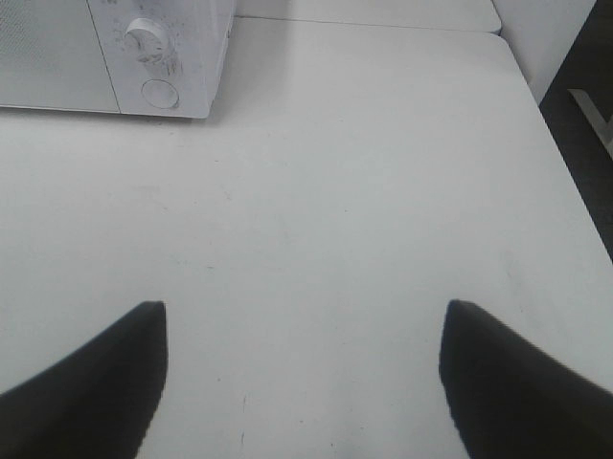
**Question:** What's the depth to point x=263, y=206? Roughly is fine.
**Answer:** 0.46 m.

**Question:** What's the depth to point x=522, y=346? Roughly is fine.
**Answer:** 0.09 m.

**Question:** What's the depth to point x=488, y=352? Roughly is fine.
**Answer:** 0.10 m.

